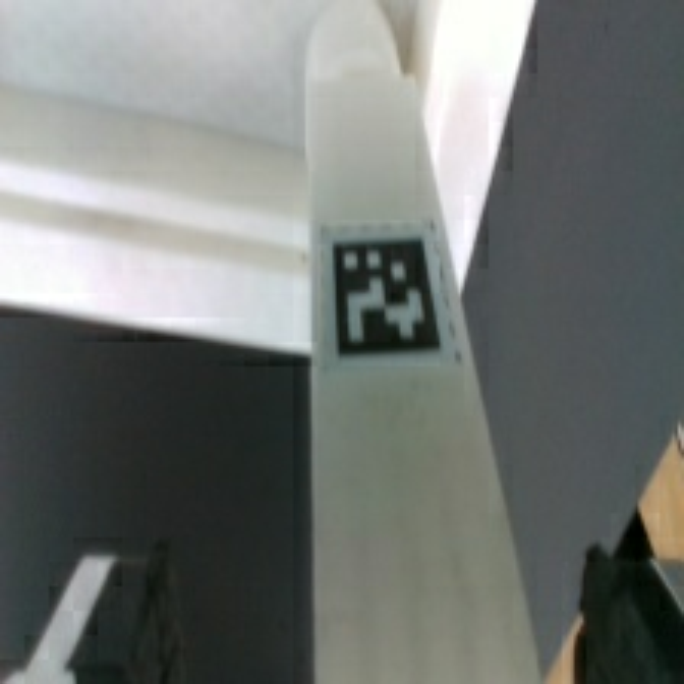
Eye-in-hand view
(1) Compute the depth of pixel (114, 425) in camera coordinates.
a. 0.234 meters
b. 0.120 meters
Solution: a
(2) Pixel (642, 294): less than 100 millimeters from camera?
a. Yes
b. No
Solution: b
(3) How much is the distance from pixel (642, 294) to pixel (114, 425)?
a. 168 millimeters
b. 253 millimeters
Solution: b
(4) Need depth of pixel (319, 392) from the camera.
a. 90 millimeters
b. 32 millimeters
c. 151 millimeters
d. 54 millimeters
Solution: a
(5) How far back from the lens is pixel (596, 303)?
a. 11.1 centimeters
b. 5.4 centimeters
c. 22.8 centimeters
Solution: c
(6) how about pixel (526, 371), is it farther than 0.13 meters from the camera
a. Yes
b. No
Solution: a
